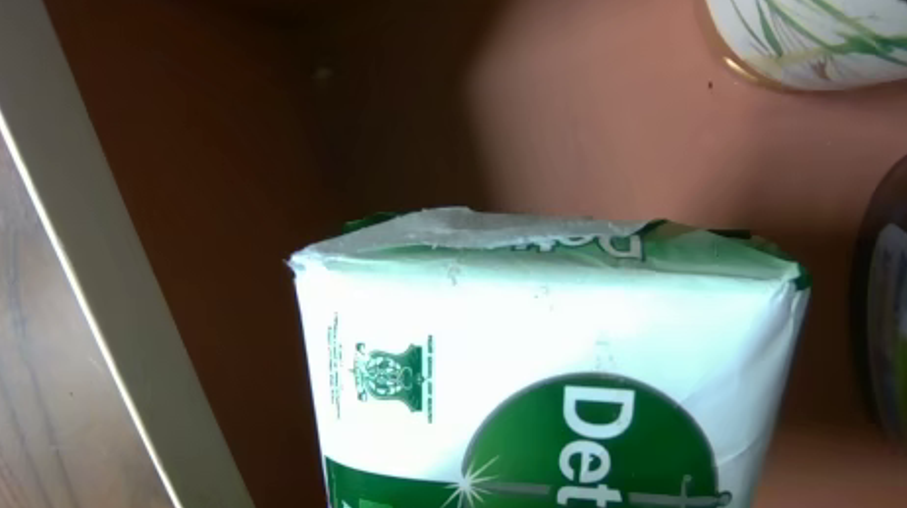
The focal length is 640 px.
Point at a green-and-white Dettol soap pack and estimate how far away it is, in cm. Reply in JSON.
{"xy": [550, 355], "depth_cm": 6.3}
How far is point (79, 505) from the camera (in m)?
0.224
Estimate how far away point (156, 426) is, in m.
0.099
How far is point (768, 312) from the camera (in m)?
0.060
